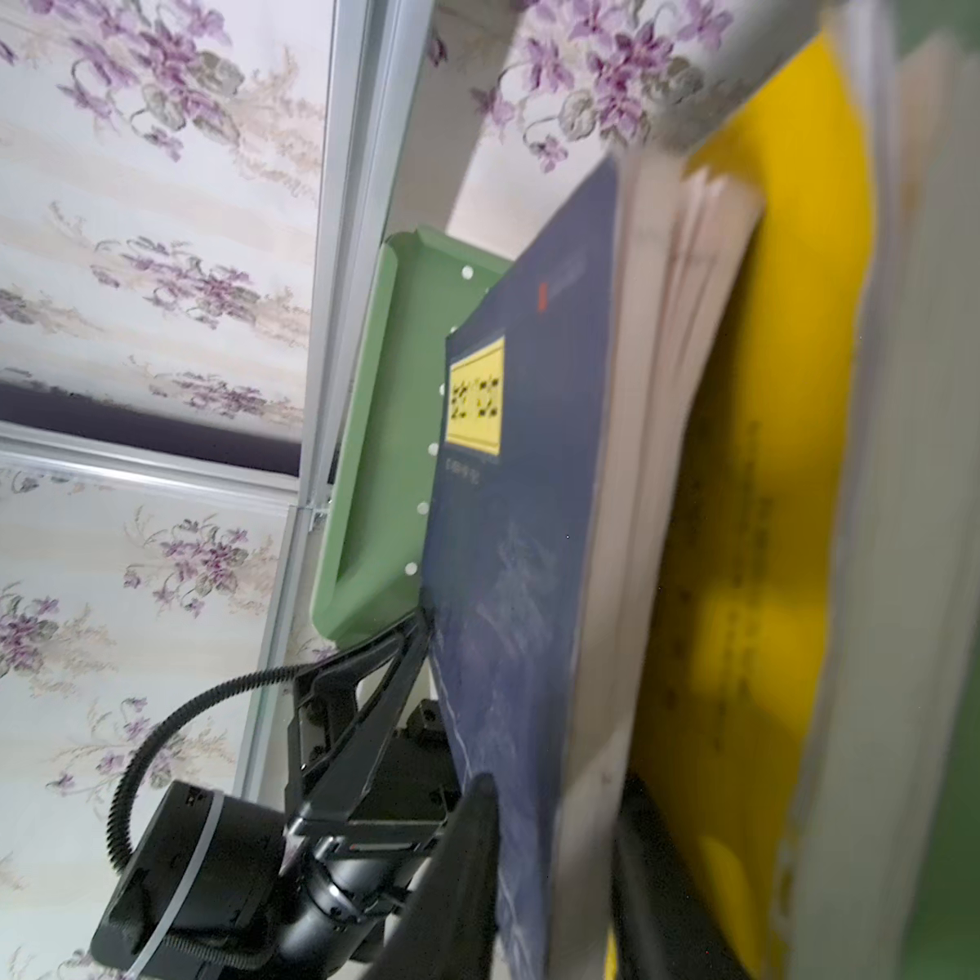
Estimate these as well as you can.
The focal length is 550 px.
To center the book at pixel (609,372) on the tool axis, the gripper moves 9 mm to the right and 66 mm up.
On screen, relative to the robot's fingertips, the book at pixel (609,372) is higher.
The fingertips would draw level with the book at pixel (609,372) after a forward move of 15 mm.
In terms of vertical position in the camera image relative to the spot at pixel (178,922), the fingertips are further up.
